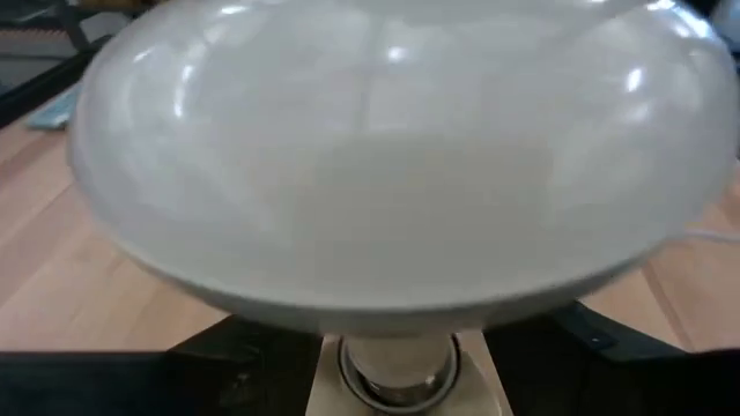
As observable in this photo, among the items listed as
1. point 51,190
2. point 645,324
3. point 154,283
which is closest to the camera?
point 645,324

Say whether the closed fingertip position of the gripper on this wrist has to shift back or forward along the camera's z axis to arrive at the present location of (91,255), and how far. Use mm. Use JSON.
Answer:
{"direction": "forward", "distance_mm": 151}

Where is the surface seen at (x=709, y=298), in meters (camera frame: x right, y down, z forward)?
(0.205, 0.053, 0.226)

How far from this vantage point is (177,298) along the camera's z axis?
0.232 m

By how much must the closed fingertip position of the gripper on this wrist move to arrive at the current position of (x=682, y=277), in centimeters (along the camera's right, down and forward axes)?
(18.8, 2.4, 12.8)

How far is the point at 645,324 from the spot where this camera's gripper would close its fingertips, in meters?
0.187

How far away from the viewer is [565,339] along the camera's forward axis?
0.066m

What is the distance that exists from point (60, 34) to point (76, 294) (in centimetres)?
287.9

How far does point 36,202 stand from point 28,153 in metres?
0.093

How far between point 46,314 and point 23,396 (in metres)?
0.256

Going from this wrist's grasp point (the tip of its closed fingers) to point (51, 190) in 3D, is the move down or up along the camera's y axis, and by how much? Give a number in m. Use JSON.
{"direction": "up", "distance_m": 0.037}

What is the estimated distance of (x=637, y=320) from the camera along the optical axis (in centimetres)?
21.6

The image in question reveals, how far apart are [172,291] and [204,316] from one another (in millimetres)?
31

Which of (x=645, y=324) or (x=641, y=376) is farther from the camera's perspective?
(x=645, y=324)

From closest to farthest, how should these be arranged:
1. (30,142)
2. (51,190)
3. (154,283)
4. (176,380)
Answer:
(176,380) < (154,283) < (51,190) < (30,142)

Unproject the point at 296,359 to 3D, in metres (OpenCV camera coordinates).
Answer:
(-0.015, 0.029, 0.072)

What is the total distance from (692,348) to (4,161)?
556mm

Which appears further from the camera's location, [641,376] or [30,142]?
[30,142]

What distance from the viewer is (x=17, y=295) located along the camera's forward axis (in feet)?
0.779

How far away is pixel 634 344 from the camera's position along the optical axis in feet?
0.194

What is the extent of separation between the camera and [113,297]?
0.235m

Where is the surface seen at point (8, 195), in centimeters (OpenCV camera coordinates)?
(-30.6, -1.3, 31.1)

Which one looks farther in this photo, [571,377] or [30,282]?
[30,282]

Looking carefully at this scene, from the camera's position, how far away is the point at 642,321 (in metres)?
0.216

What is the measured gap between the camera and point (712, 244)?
0.845ft

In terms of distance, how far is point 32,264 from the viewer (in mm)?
256
